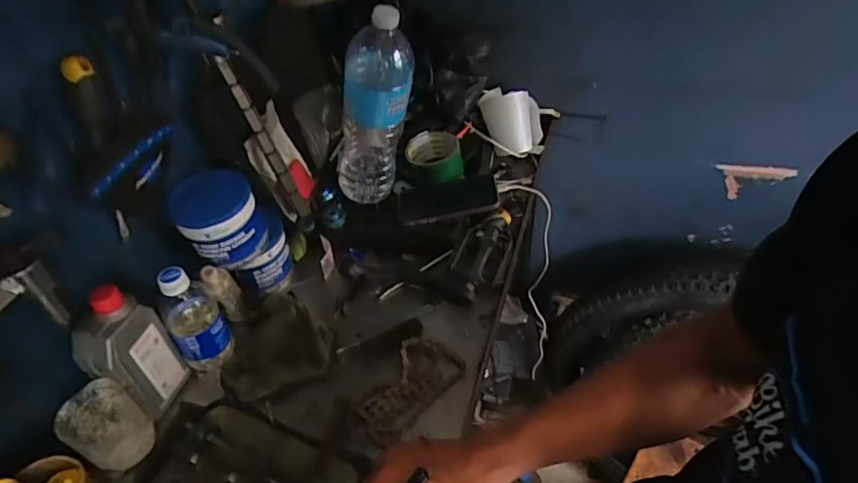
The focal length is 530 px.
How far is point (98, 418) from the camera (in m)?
0.559
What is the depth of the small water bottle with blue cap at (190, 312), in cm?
65.6
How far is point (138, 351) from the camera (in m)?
0.589
